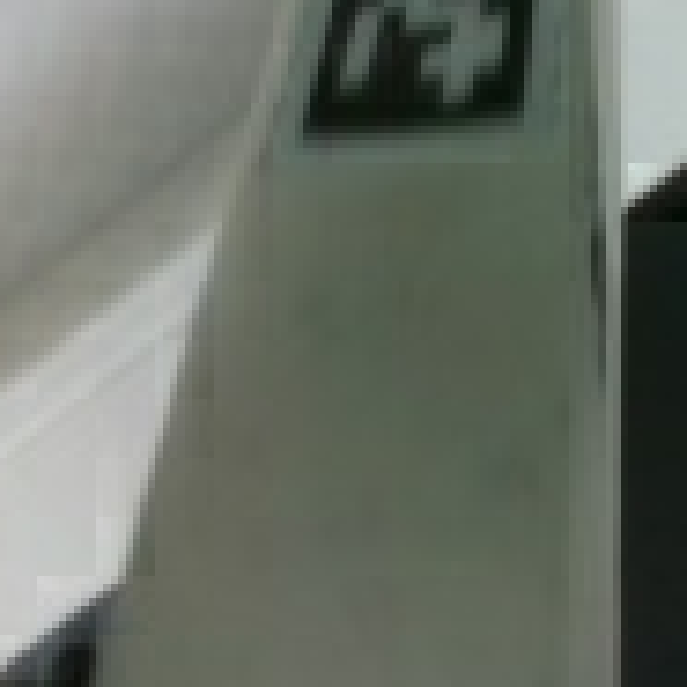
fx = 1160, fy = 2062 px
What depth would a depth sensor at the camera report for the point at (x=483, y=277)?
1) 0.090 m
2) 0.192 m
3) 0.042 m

1)

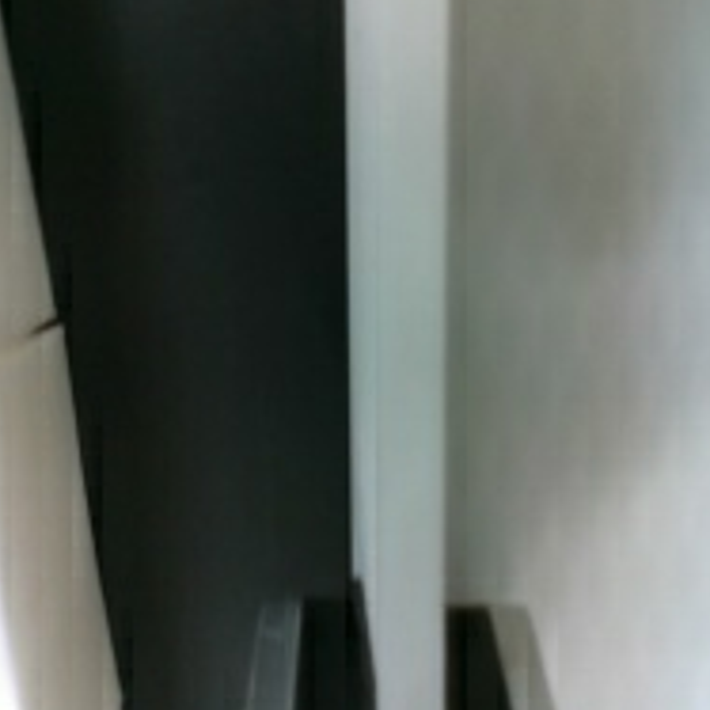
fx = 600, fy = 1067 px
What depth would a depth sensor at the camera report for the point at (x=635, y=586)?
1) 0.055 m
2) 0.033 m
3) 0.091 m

3)

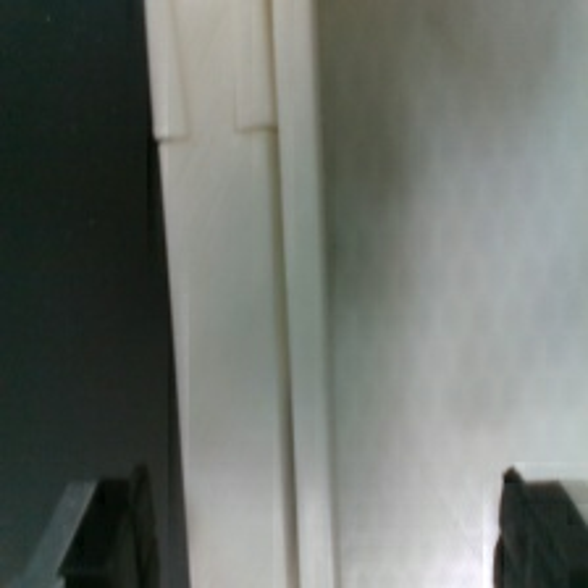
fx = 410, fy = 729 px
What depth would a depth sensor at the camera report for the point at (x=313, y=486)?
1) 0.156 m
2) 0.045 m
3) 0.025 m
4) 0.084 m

4)

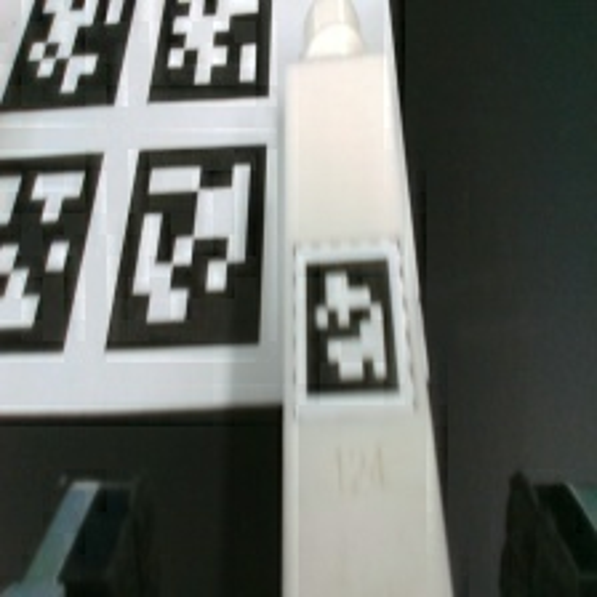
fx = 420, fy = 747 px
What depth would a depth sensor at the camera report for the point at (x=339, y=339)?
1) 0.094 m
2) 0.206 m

1)

